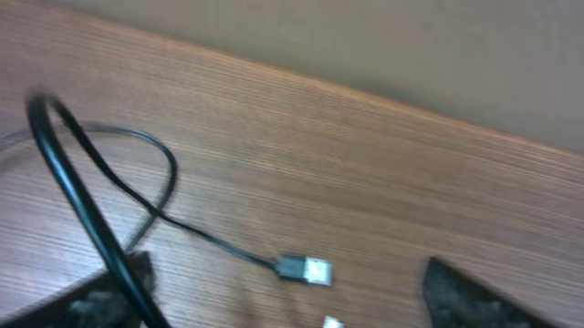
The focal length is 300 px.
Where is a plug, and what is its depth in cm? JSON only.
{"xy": [305, 269], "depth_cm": 17.1}
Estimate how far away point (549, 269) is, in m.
0.194
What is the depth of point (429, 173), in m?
0.217
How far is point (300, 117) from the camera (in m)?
0.227
